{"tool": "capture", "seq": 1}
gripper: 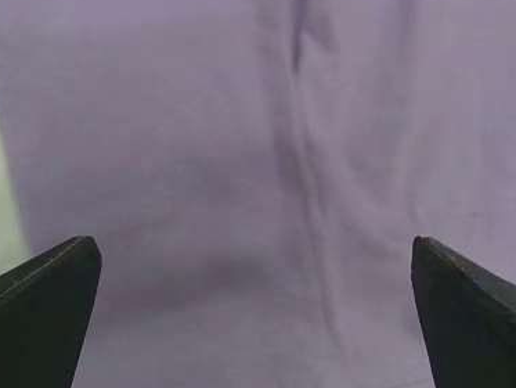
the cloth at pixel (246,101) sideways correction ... 0.5 cm left
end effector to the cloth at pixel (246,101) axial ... 7.9 cm
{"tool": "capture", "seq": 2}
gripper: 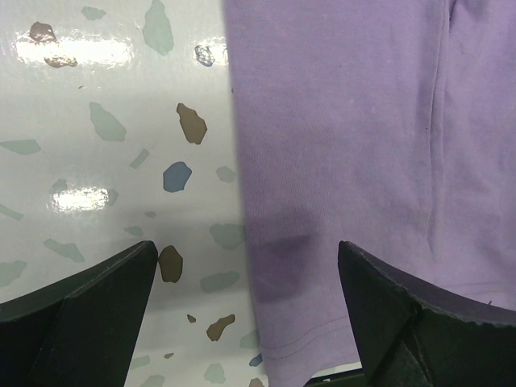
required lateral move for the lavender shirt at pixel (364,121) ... Right
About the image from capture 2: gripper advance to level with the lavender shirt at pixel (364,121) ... 5.7 cm
